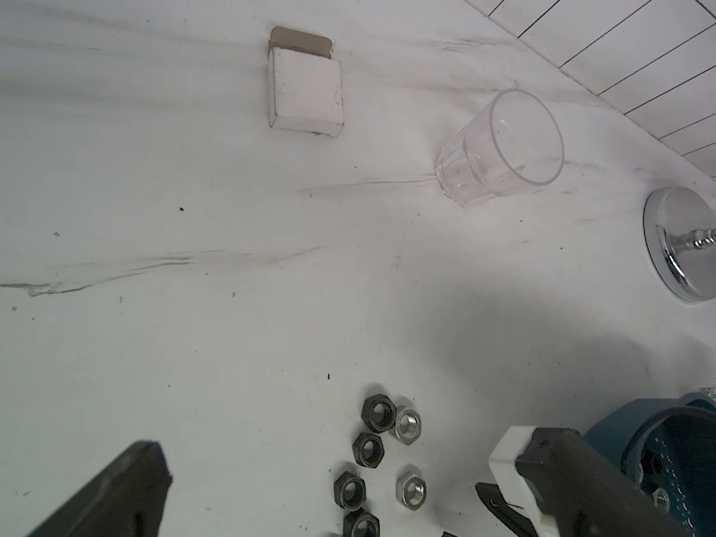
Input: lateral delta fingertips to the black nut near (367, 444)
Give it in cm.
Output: 2.1 to the right
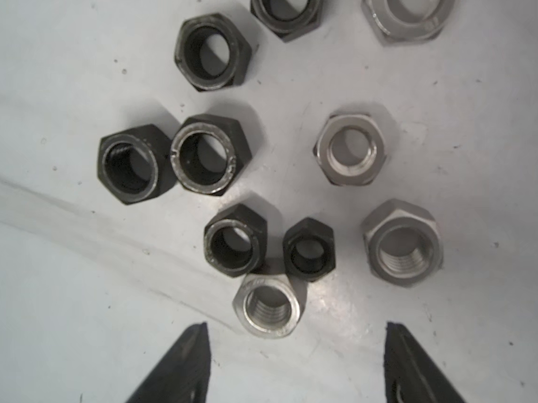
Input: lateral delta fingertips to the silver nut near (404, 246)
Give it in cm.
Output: 3.6 to the right
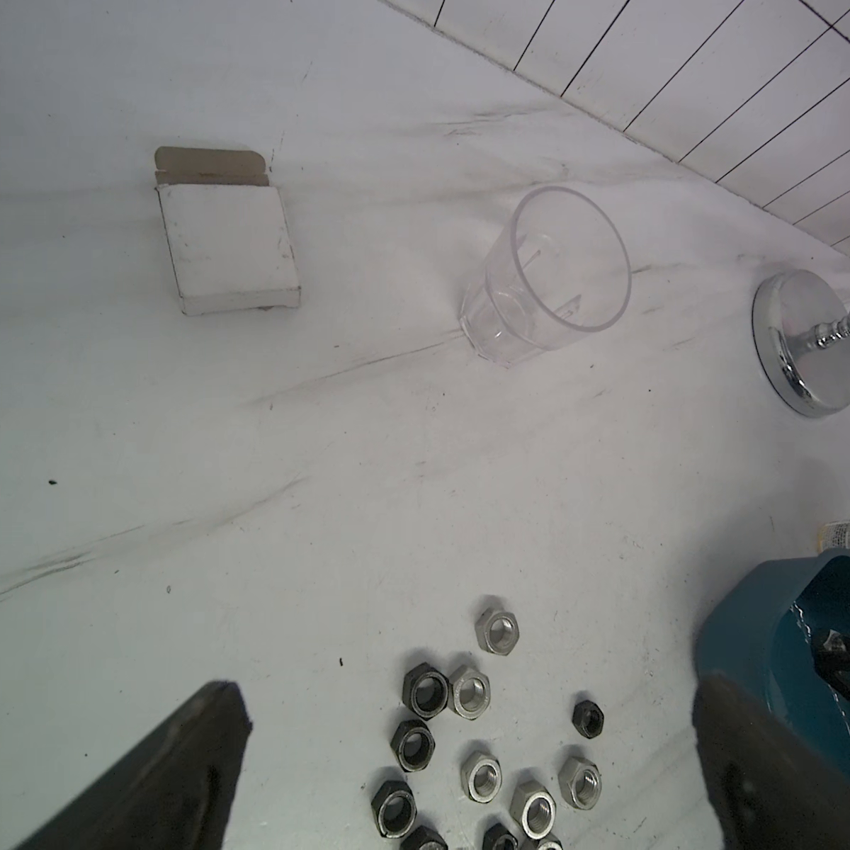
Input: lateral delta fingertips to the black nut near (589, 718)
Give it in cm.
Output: 9.4 to the right
